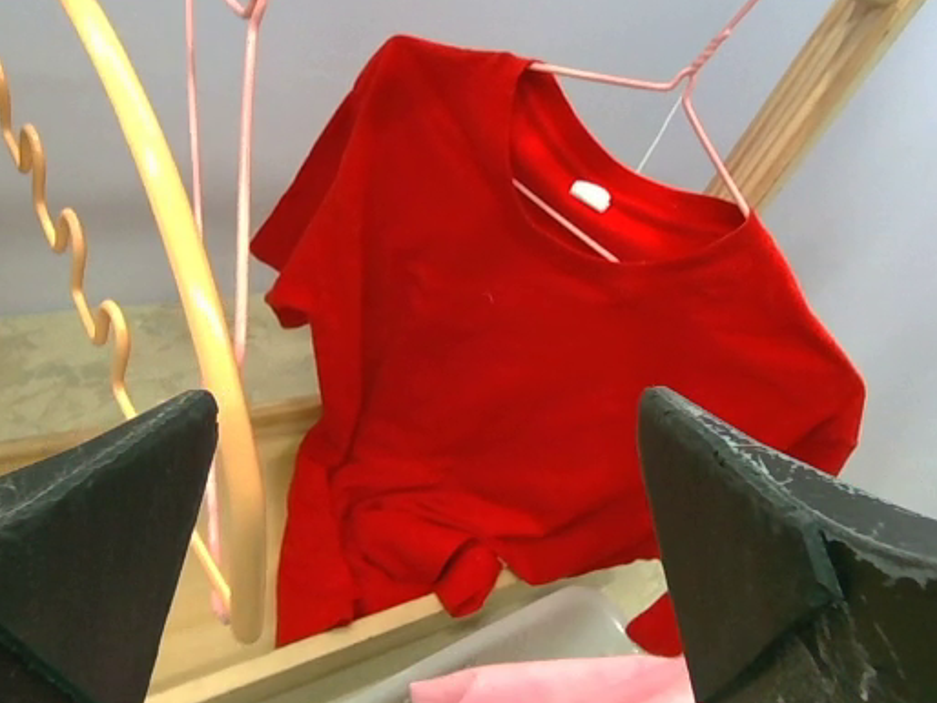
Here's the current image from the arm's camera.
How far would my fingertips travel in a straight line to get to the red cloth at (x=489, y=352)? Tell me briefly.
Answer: approx 42.2 cm
